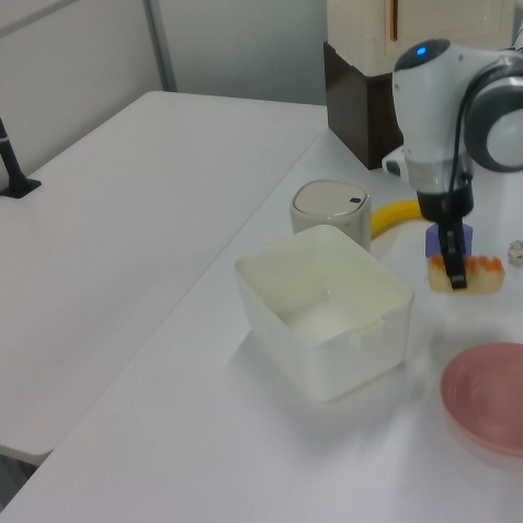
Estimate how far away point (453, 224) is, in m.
0.907
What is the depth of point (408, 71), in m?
0.786
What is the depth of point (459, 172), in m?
0.859
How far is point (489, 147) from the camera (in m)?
0.734
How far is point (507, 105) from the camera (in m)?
0.715
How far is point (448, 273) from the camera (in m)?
0.933
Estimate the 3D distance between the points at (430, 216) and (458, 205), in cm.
4.2
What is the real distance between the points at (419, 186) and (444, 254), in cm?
9.9
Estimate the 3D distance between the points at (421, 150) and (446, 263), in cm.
16.7
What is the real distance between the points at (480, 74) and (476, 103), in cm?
6.2
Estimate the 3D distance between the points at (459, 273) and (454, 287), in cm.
4.5
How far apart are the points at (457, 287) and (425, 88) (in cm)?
31.5
